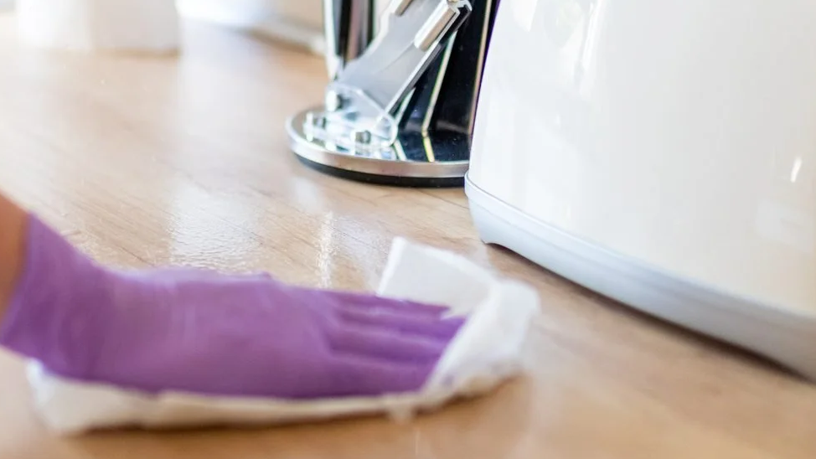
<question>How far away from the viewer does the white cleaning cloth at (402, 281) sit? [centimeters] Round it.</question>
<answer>124 cm</answer>
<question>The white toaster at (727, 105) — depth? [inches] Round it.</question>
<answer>47 in</answer>
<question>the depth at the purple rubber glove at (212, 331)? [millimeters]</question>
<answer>1122 mm</answer>
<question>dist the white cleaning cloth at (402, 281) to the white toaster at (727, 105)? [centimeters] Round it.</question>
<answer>19 cm</answer>
